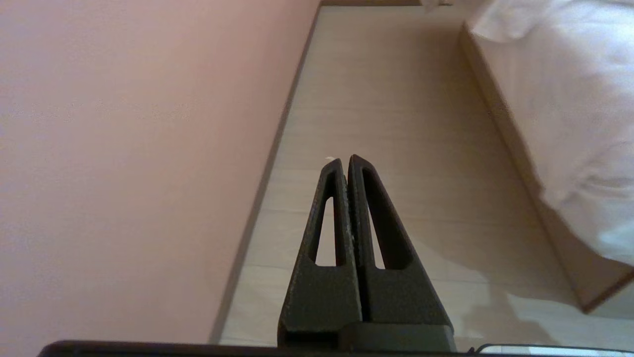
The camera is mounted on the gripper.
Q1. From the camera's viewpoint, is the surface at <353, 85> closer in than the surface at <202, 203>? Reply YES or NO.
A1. NO

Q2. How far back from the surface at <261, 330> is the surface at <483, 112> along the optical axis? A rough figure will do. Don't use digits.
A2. Twenty-one inches

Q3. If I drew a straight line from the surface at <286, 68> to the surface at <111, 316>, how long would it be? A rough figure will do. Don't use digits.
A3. Forty-four inches

